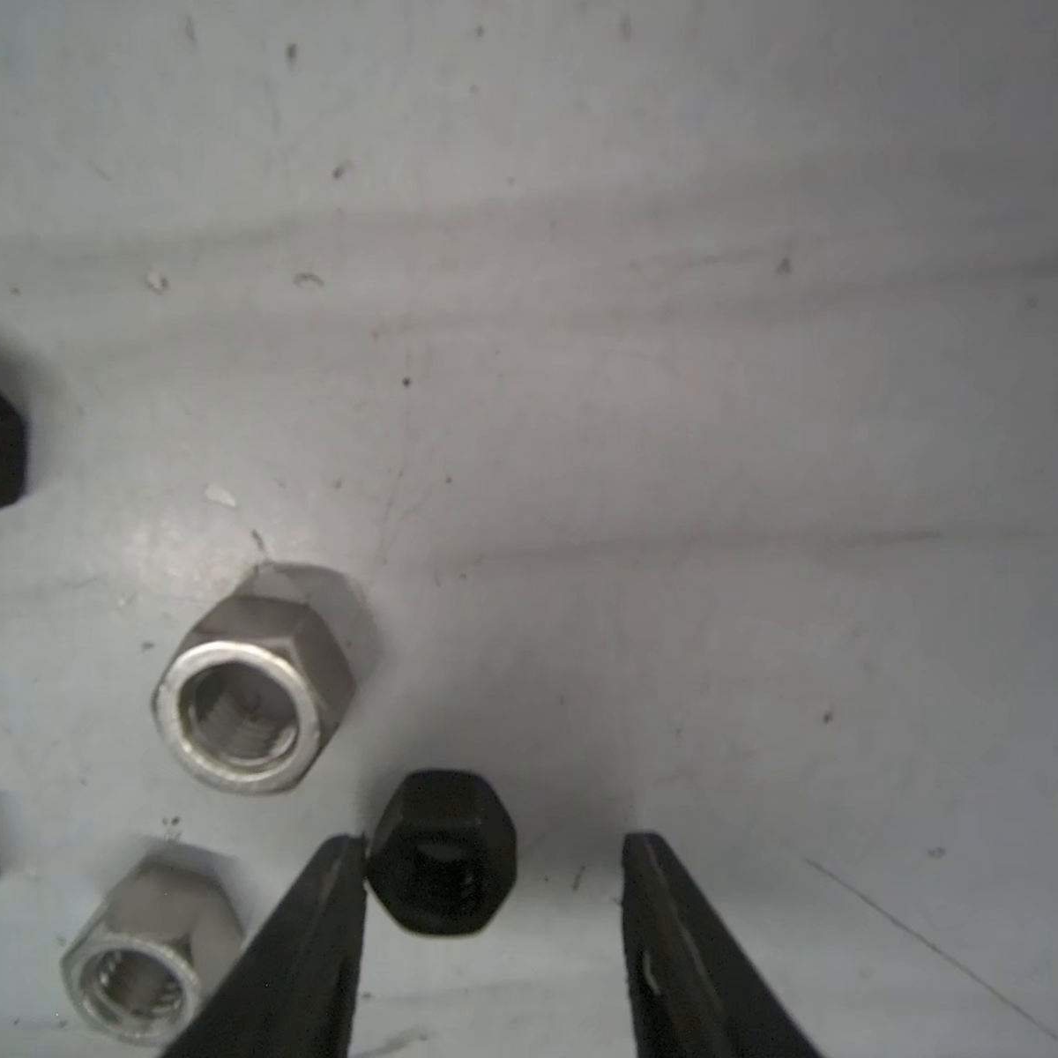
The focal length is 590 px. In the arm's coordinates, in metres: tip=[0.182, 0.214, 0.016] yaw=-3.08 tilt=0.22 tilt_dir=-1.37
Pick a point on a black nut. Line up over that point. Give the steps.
Black nut: at (443, 851)
Where the gripper would land: (497, 867)
Offset right in the image ~ -0.008 m
Offset up in the image ~ 0.006 m
Image right, in the arm's axes = (cos(yaw), sin(yaw)) = (cos(-3.08), sin(-3.08)) = (-0.998, -0.062)
Image up, in the arm's axes = (-sin(yaw), cos(yaw)) = (0.062, -0.998)
Move = offset right * image right + offset up * image up = -0.008 * (-0.998, -0.062) + 0.006 * (0.062, -0.998) = (0.008, -0.005) m
Target = tip + move = (0.182, 0.214) + (0.008, -0.005) = (0.190, 0.209) m
Length of the move = sqrt(0.008**2 + (-0.005)**2) = 0.009 m
Lined up already (within 0.02 m)? 0.009 < 0.02, so yes
